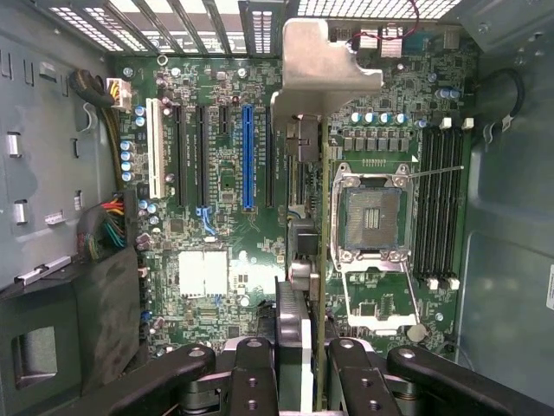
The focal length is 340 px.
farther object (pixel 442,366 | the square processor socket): square processor socket
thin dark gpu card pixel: 323,64
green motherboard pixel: 216,217
